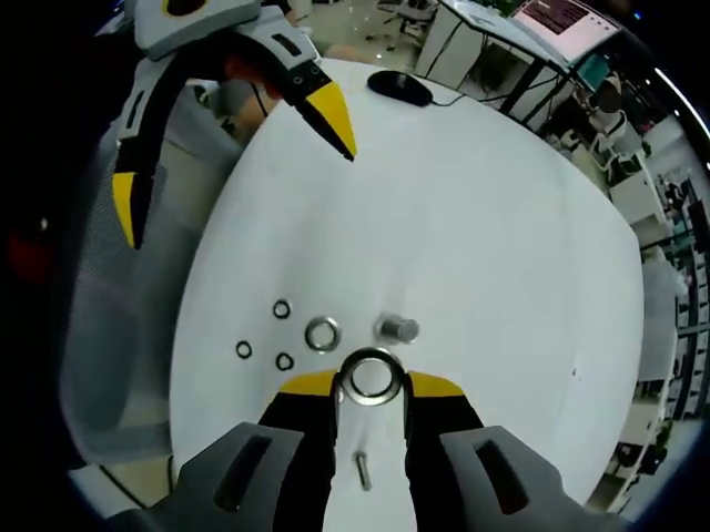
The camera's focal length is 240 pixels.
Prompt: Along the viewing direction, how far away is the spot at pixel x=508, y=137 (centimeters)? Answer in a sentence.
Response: The range from the camera to the spot at pixel x=508, y=137 is 32.9 cm.

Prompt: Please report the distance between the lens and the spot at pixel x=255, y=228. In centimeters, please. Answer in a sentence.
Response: The spot at pixel x=255, y=228 appears at a camera distance of 23.5 cm.

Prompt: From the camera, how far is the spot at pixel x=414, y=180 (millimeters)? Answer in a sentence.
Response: Along the camera's viewing axis, the spot at pixel x=414, y=180 is 273 mm out.

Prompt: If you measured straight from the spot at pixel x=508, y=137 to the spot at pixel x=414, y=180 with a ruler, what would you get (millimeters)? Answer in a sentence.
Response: The real-world distance between the spot at pixel x=508, y=137 and the spot at pixel x=414, y=180 is approximately 257 mm.

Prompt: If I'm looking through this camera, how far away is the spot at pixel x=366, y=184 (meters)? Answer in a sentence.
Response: From the viewpoint of this photo, the spot at pixel x=366, y=184 is 0.263 m away.

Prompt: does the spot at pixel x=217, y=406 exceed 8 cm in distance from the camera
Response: Yes.

